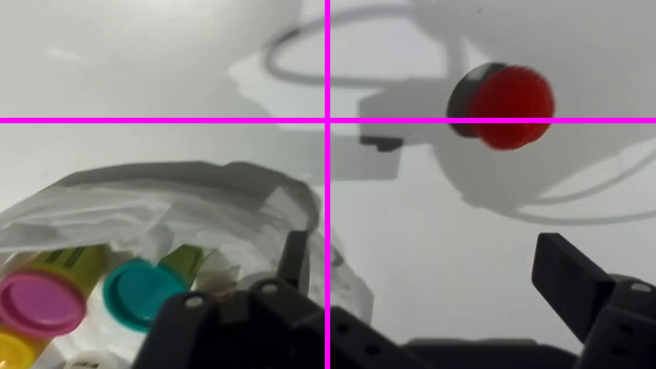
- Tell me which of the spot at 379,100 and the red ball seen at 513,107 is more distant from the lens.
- The spot at 379,100
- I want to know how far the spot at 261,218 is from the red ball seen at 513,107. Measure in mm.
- Around 165 millimeters
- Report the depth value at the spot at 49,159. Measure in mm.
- Around 276 millimeters
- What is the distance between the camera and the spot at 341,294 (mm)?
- Around 309 millimeters
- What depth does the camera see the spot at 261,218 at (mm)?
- Around 277 millimeters
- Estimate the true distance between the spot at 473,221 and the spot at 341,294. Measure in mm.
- Around 110 millimeters
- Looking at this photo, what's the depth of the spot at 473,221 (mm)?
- Around 305 millimeters
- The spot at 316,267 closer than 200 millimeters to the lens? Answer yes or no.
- No
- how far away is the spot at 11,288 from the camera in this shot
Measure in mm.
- Around 264 millimeters
